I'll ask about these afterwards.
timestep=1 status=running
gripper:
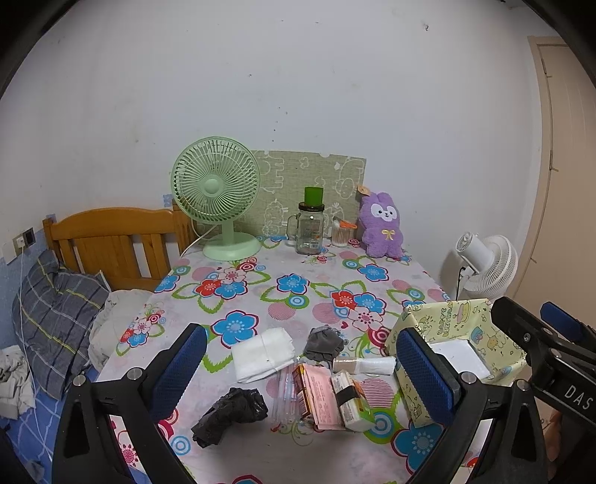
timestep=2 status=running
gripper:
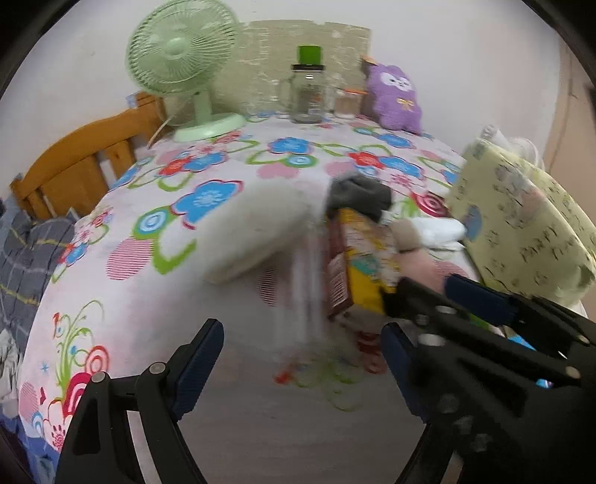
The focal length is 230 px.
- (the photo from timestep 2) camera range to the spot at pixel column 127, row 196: 10.0in.
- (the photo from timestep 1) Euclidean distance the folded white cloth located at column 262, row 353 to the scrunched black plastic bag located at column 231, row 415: 4.1in.
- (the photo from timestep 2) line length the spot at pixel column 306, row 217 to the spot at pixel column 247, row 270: 2.3in.
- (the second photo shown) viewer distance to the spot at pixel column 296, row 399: 4.2in.
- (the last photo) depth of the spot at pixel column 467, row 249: 7.0in.
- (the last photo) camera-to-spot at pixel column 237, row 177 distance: 10.5in.
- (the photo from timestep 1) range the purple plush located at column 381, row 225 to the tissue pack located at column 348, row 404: 21.6in.
